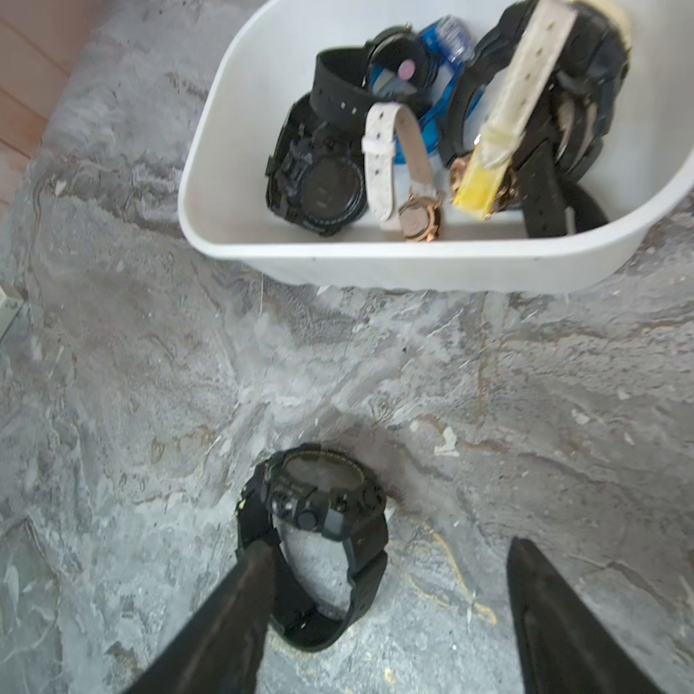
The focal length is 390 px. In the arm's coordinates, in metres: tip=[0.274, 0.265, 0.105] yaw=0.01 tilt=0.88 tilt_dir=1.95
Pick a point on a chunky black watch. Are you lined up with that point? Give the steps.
Chunky black watch: at (310, 487)
Going straight down, the gripper lands at: (479, 530)
Error right in the image ~ -0.061 m
Error up in the image ~ 0.017 m
Image right, in the arm's axes = (cos(yaw), sin(yaw)) = (cos(0.01), sin(0.01)) = (1.000, 0.010)
Image up, in the arm's axes = (-sin(yaw), cos(yaw)) = (-0.010, 1.000)
Move = error right * image right + error up * image up = -0.061 * (1.000, 0.010) + 0.017 * (-0.010, 1.000) = (-0.061, 0.016) m
Goal = tip + move = (0.274, 0.265) + (-0.061, 0.016) = (0.213, 0.281) m
Distance to move = sqrt((-0.061)**2 + 0.016**2) = 0.063 m
Lined up (within 0.02 m)? 0.063 >= 0.02, so no
